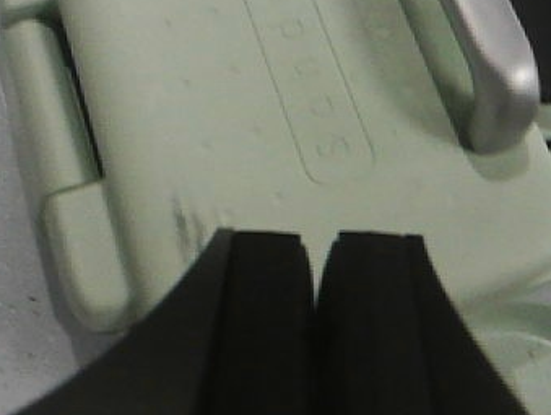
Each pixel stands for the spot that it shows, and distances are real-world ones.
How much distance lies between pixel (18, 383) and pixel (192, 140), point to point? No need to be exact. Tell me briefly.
The Euclidean distance from pixel (18, 383) to pixel (192, 140) measures 131 millimetres.

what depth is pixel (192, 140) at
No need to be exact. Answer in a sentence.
Seen from the camera, pixel (192, 140) lies at a depth of 295 millimetres.

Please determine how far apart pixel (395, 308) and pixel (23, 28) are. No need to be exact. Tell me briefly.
Pixel (395, 308) and pixel (23, 28) sit about 261 millimetres from each other.

